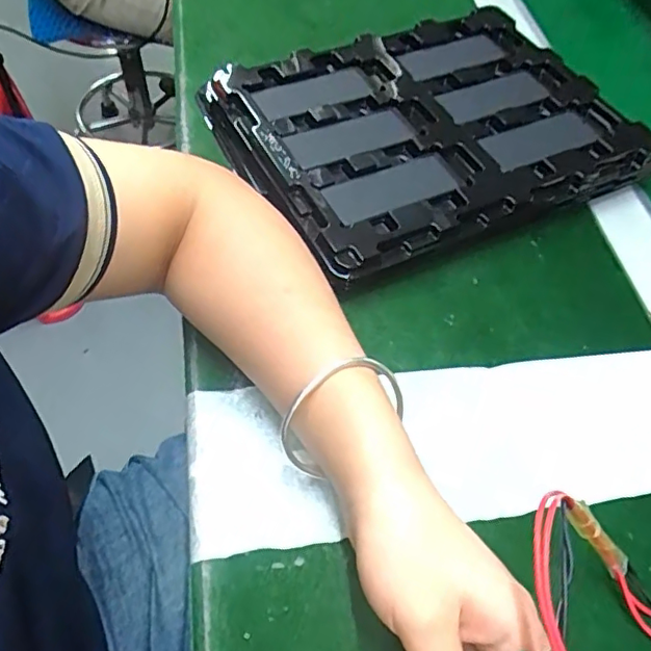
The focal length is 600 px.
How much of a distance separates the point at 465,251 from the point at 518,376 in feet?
0.30

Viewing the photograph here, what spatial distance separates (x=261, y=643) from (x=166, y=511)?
273mm

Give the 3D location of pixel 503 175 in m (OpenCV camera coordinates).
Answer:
(0.128, -0.108, 0.431)

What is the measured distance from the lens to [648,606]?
0.948 feet

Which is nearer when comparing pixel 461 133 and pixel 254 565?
pixel 254 565

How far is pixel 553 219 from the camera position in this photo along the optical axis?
0.44 metres

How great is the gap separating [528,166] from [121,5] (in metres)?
0.91

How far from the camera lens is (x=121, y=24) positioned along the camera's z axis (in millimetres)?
1100

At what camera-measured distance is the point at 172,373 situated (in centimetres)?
124.0

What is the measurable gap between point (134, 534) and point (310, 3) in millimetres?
545

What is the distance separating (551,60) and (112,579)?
55.3 centimetres

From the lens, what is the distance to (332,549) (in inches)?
11.81

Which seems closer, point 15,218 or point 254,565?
point 15,218

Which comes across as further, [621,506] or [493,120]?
[493,120]

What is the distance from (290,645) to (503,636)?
100 mm

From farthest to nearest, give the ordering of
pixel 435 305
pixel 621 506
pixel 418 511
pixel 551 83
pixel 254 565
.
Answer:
pixel 551 83, pixel 435 305, pixel 621 506, pixel 254 565, pixel 418 511

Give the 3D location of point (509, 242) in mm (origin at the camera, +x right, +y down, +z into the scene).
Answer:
(129, -58, 421)

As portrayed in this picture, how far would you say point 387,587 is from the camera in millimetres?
236

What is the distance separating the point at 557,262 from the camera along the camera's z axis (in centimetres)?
42.6

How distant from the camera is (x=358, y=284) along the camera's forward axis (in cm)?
36.9

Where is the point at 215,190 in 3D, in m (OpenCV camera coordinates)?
(-0.062, -0.076, 0.340)

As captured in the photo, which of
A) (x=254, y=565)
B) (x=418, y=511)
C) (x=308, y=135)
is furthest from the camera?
(x=308, y=135)

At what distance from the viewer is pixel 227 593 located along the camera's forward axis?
11.22 inches
